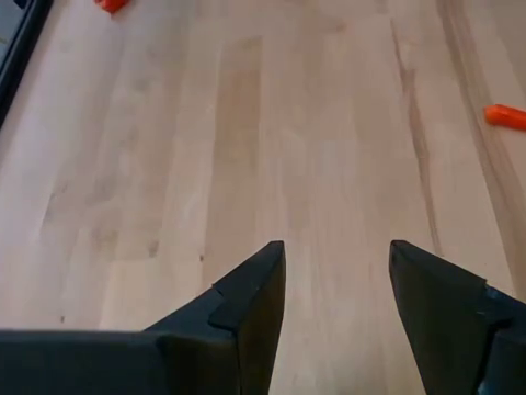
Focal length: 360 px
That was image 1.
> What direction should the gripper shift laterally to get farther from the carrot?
left
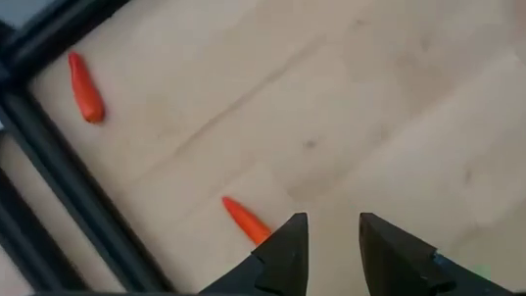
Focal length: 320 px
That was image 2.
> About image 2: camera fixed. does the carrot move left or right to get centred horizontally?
right
